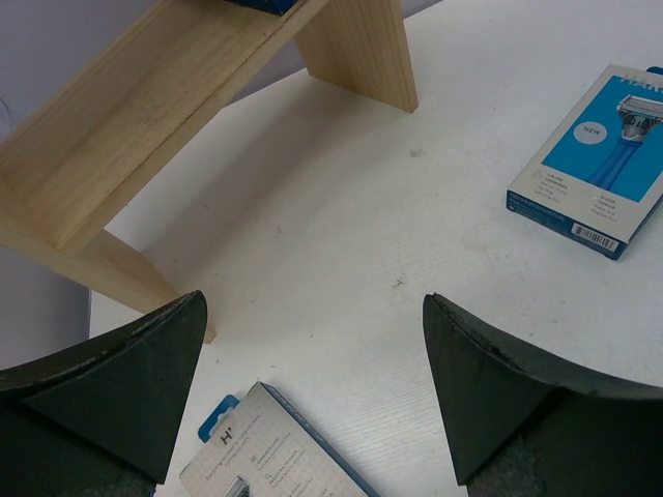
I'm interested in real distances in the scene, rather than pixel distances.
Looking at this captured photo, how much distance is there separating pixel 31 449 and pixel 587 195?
1.385ft

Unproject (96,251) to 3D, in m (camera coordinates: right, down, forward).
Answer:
(-0.214, -0.002, 0.372)

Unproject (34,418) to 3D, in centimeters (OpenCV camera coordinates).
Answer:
(-4.6, 2.6, 6.3)

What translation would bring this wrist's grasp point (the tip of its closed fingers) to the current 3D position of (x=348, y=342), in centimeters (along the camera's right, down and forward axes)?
(2.4, 7.3, 26.4)

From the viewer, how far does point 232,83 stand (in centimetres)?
32.3

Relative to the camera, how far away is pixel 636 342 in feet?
1.089

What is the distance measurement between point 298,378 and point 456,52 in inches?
18.51

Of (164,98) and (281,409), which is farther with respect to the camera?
(281,409)

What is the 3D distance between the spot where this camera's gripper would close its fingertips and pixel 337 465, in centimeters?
23.9

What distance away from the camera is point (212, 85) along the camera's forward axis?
321mm

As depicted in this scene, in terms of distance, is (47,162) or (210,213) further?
(210,213)

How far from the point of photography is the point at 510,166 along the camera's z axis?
445 mm

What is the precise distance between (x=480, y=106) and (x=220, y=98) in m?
0.327

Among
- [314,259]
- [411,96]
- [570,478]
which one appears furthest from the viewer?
[411,96]

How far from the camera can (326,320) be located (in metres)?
0.432

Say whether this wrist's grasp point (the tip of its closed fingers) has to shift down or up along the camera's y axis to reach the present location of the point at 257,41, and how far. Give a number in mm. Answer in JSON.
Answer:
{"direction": "up", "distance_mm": 189}

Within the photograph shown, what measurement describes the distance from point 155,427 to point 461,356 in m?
0.082

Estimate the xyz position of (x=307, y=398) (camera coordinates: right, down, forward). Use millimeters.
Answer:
(-22, 142, 400)

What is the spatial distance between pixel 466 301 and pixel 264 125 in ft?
1.292

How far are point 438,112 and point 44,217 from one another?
0.437 m

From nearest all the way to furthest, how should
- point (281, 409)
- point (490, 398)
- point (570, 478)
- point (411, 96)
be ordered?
point (570, 478) < point (490, 398) < point (281, 409) < point (411, 96)

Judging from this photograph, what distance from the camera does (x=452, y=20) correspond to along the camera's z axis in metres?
0.582

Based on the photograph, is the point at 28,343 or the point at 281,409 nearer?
the point at 281,409

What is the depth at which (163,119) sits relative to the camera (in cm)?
32.1

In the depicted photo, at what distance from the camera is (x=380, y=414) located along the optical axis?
0.371 meters

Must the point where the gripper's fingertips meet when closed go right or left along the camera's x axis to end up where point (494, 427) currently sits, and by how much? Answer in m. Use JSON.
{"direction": "right", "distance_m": 0.040}

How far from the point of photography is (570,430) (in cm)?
5.9
